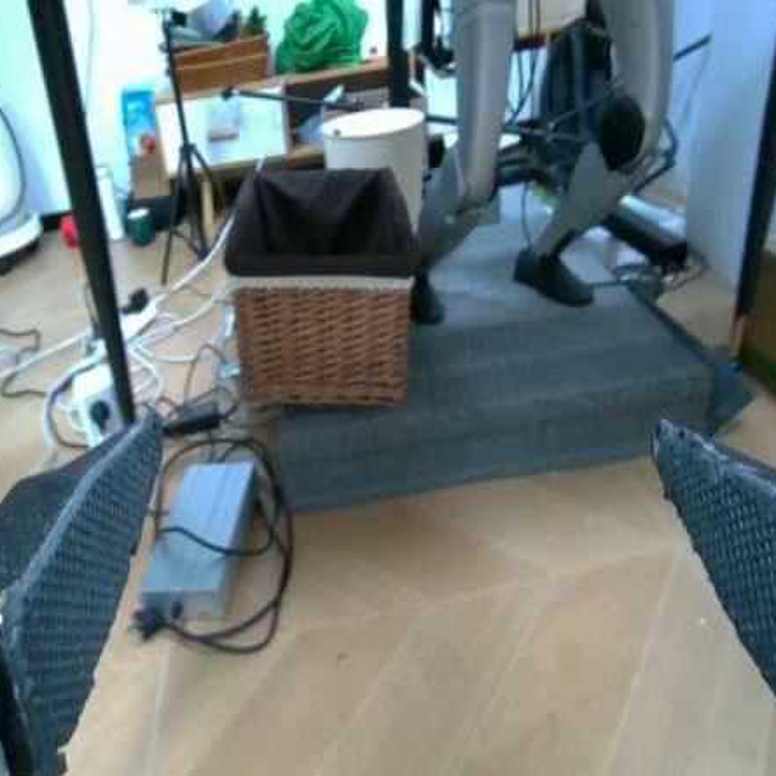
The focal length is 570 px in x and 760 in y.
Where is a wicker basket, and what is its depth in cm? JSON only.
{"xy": [318, 228], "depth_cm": 127.8}
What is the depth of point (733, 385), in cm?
107.1
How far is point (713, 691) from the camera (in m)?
0.716
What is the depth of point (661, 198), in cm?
196.0
